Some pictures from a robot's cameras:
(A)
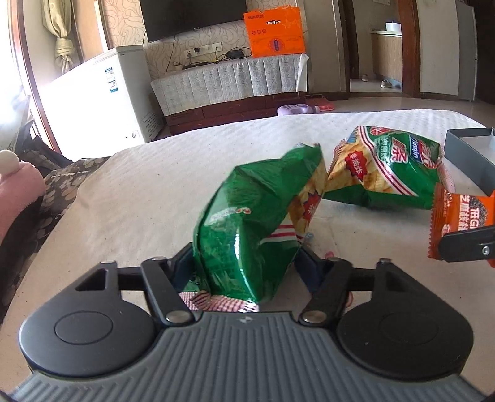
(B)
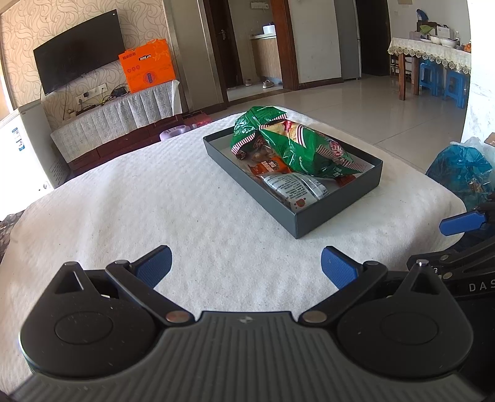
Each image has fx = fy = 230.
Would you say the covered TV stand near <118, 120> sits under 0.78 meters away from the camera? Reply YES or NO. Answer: NO.
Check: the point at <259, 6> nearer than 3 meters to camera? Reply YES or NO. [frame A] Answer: YES.
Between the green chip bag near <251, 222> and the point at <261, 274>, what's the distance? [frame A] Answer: 0.02 meters.
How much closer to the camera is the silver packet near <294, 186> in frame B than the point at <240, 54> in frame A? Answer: 1.55 meters.
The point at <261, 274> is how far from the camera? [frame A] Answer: 0.09 meters.
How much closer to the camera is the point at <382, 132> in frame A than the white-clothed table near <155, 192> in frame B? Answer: 0.21 meters.
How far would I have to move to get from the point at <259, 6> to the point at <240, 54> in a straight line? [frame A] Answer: 0.53 meters.
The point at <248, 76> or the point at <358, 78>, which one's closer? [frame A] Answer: The point at <248, 76>.
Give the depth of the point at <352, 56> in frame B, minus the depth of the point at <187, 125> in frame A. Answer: 0.98 meters.
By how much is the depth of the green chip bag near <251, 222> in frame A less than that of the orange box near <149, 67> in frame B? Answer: 1.46 meters.
